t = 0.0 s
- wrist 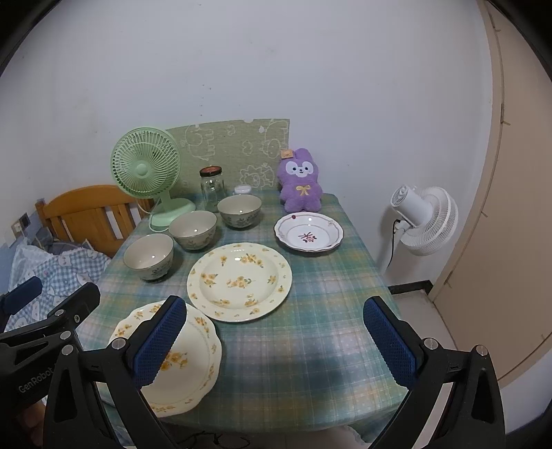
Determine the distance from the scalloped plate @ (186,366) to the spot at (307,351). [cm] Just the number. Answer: 19.8
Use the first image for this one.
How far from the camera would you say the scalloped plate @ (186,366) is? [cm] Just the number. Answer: 26.9
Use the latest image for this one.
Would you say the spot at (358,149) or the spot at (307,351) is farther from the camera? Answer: spot at (358,149)
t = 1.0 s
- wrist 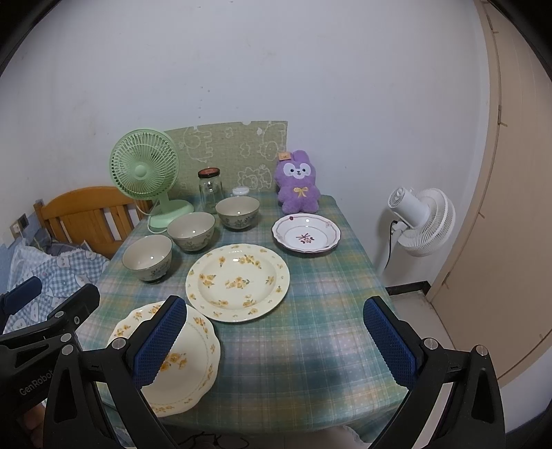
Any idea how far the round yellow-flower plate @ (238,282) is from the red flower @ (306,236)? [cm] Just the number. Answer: 23.0
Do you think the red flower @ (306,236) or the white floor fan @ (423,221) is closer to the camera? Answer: red flower
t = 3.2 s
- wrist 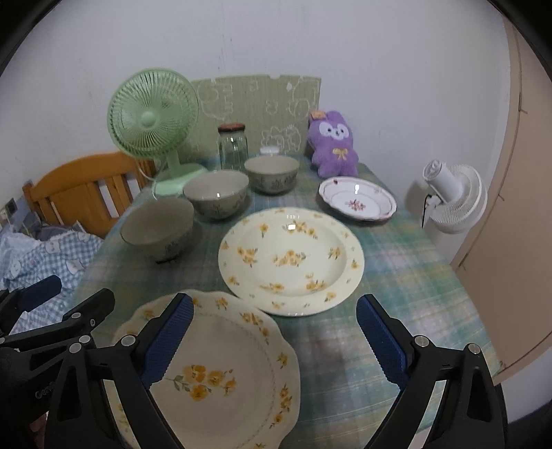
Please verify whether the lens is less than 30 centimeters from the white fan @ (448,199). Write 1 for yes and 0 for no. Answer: 0
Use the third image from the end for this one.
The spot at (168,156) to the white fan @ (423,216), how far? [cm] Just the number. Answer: 85.1
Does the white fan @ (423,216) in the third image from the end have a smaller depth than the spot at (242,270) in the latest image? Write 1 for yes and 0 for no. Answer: 0
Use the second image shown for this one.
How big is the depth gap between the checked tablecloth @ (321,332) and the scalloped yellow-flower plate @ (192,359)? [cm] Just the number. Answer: 5.8
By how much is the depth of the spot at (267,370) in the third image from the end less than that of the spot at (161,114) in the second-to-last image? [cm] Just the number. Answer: 30.7
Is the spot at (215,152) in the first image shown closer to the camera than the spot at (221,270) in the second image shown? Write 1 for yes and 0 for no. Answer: 0
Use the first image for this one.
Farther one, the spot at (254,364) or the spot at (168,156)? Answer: spot at (168,156)
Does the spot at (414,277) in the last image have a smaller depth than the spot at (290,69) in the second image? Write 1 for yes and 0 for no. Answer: 1
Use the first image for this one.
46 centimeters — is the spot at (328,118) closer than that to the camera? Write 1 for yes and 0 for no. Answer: 0
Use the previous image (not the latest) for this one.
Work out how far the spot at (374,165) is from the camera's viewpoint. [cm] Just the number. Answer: 74.5
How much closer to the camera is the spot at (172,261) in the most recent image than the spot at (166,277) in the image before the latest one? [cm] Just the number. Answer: 12.4
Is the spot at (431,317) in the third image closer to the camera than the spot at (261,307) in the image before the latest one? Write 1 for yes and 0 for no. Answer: 1
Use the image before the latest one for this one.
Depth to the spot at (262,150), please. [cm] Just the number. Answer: 70.5
